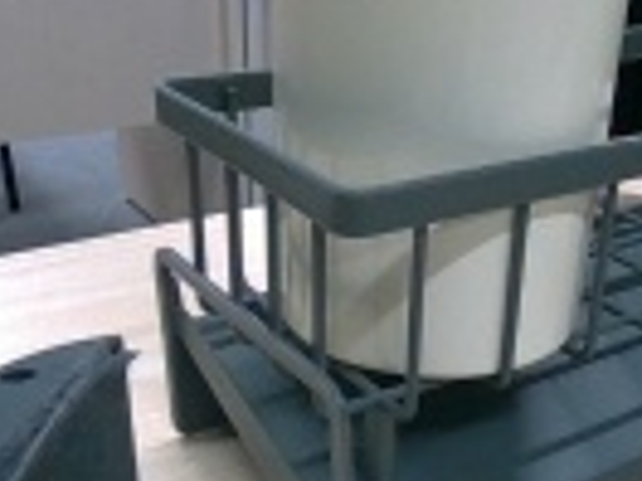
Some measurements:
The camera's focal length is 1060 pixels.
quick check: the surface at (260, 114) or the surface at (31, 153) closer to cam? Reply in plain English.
Depth-wise, of the surface at (260, 114) and the surface at (31, 153), the nearer is the surface at (260, 114).
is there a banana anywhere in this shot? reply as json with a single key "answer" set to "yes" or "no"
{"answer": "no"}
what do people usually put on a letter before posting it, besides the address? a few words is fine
a postage stamp
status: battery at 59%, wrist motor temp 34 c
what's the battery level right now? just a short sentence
the battery is at 59%.
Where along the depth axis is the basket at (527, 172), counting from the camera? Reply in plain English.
The depth at the basket at (527, 172) is 21.5 centimeters.
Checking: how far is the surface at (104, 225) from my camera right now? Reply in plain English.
The range from the camera to the surface at (104, 225) is 213.4 centimeters.
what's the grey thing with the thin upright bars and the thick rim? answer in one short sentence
it looks like a wire basket or rack.
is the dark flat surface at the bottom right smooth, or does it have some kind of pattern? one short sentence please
it has lines or grooves running across it.
